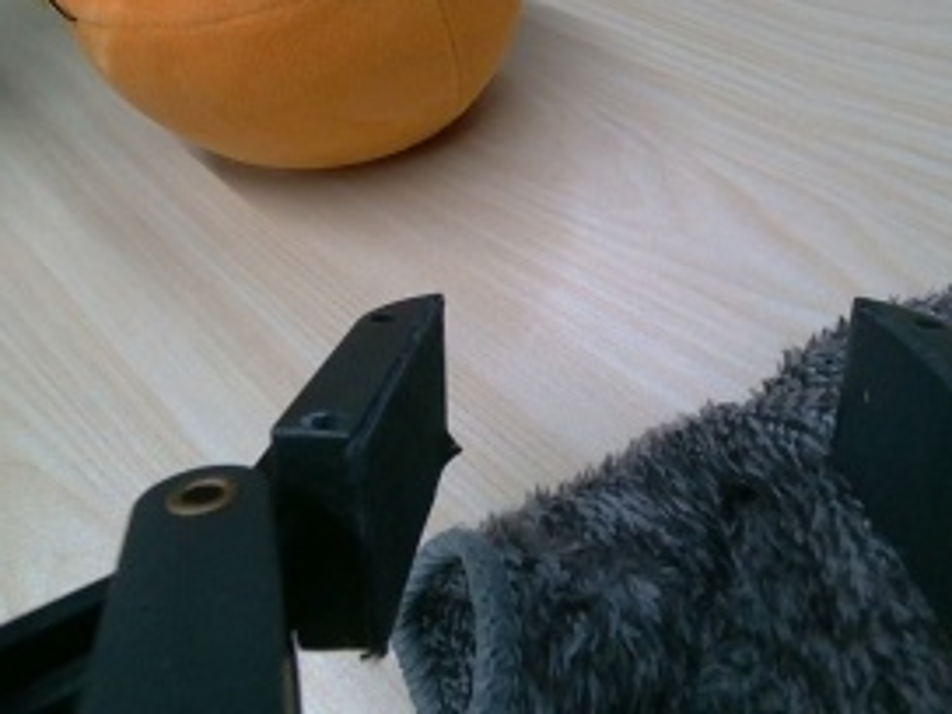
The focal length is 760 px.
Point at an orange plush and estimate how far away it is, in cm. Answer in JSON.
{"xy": [288, 5], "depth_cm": 18.1}
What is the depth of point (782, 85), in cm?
24.8
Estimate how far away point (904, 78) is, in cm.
24.2
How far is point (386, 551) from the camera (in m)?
0.08
